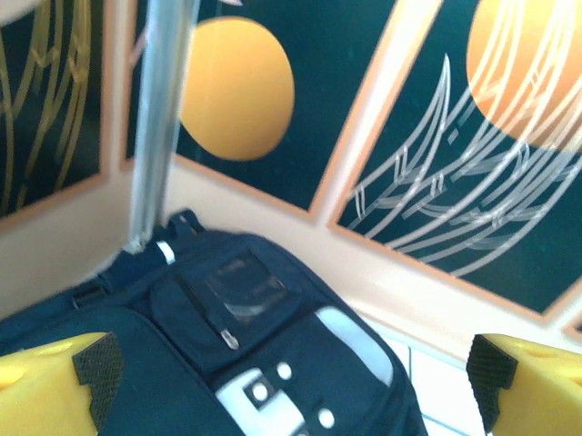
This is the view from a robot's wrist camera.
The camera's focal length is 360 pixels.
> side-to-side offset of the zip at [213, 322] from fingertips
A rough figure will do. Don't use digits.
left eighty-four millimetres
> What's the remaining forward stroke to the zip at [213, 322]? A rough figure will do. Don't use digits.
two hundred twenty-five millimetres
